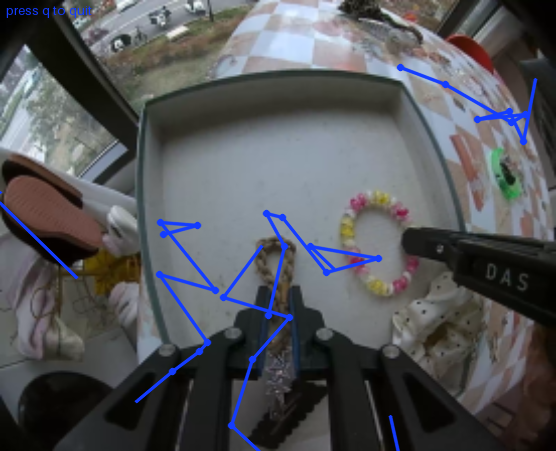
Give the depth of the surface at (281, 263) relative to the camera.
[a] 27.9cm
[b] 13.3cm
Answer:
[b]
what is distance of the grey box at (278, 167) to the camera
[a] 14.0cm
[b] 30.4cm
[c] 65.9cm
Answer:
[a]
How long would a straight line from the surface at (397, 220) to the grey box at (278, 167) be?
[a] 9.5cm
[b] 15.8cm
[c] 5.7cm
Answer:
[a]
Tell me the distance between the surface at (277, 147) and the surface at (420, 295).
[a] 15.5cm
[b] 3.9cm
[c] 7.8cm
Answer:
[a]
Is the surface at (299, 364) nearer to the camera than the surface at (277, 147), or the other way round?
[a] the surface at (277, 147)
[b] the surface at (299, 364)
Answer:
[b]
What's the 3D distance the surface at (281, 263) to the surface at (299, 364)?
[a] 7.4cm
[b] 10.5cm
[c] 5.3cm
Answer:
[a]
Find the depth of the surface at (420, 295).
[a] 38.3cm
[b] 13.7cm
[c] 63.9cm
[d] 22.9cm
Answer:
[b]
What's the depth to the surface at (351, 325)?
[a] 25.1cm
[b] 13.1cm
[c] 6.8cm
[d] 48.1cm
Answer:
[b]
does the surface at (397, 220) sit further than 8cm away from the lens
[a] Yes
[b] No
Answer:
[a]
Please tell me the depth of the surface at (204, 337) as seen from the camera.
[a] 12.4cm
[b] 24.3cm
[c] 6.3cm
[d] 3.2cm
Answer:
[a]
